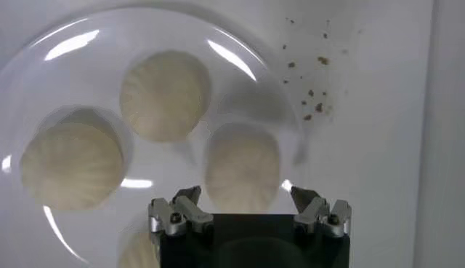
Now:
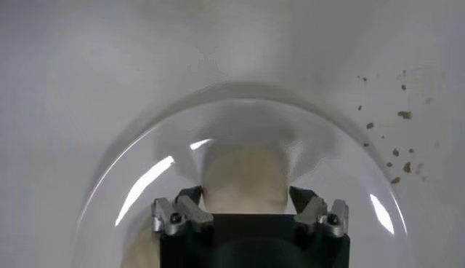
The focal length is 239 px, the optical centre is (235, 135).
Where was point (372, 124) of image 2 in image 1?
[293, 64]
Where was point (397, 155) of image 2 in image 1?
[311, 95]
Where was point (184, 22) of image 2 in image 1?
out of view
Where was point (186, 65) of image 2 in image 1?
out of view
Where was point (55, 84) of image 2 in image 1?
out of view
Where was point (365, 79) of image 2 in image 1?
[292, 21]
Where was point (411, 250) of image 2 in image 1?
[312, 181]
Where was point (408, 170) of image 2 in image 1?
[320, 110]
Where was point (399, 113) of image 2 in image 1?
[318, 59]
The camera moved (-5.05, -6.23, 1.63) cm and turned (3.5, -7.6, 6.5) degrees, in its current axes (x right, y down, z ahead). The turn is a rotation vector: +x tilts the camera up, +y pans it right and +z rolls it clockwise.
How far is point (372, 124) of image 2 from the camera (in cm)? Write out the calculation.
Same point in image 1: (293, 64)
Lens distortion: small
With the camera's turn undone = (293, 64) rotated by (-3.5, 7.6, -6.5) degrees = (319, 69)
Shift in y = 69 - 124 = -55 px
Pixels from centre = 69 - 135 = -66 px
Depth = (focal length * move down - pixels from centre * move ahead) / shift = (239 * (-6.23) - (-66) * 1.63) / (-55) = (-1488.97 - (-107.58)) / (-55) = -1381.39 / (-55) = 25.1 cm
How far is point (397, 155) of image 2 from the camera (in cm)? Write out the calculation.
Same point in image 1: (311, 95)
Lens distortion: small
With the camera's turn undone = (311, 95) rotated by (-3.5, 7.6, -6.5) degrees = (342, 98)
Shift in y = 98 - 155 = -57 px
Pixels from centre = 98 - 135 = -37 px
Depth = (focal length * move down - pixels from centre * move ahead) / shift = (239 * (-6.23) - (-37) * 1.63) / (-57) = (-1488.97 - (-60.31)) / (-57) = -1428.66 / (-57) = 25.1 cm
